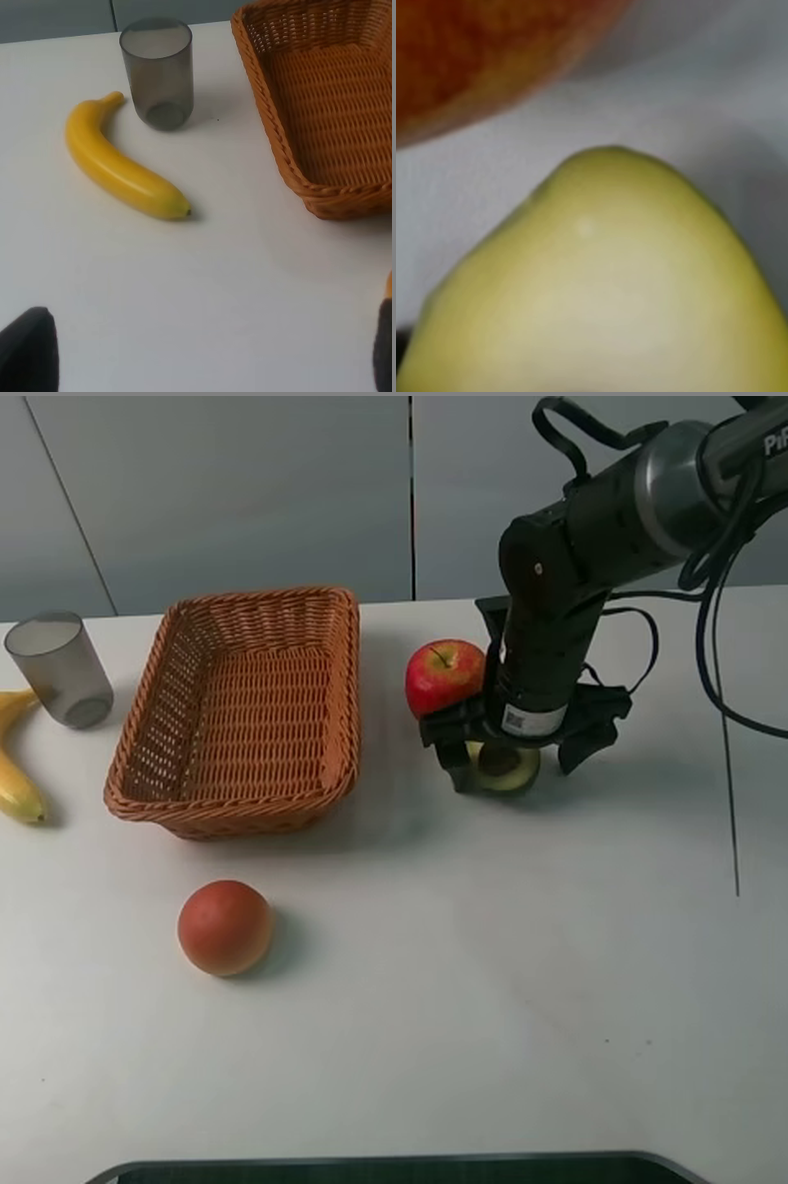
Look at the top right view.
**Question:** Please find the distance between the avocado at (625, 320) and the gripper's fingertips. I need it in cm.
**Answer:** 3 cm.

